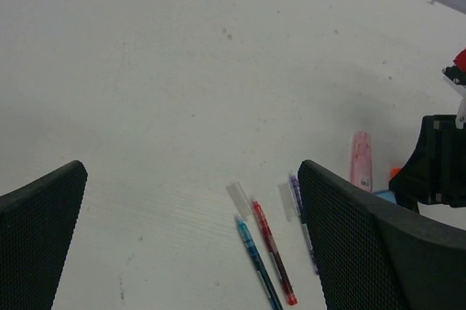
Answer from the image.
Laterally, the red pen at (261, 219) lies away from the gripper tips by seven centimetres right.
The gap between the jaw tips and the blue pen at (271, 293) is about twenty-nine centimetres.
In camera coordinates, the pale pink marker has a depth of forty-six centimetres.
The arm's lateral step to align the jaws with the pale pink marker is twenty-one centimetres right.
